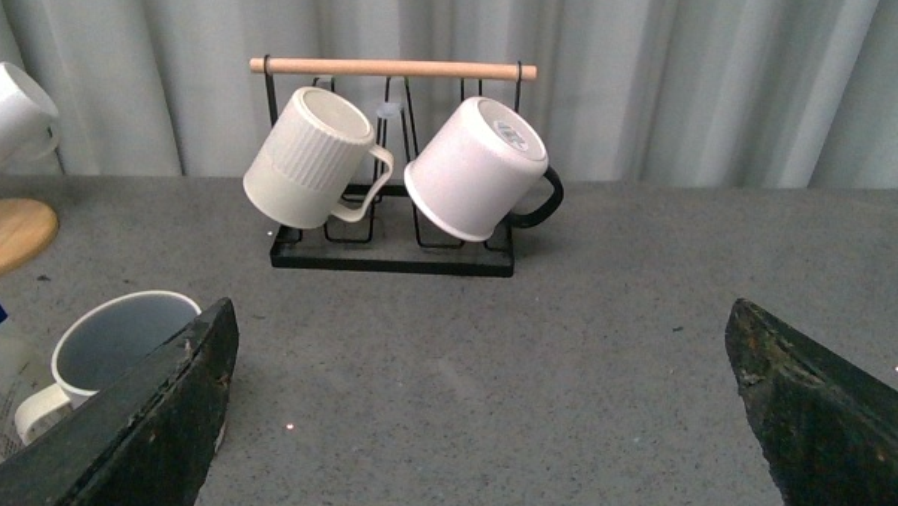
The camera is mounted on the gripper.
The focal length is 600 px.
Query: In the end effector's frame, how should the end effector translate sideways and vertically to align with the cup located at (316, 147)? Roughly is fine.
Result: left 0.09 m / down 0.14 m
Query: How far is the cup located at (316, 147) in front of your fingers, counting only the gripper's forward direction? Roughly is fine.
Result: about 0.34 m
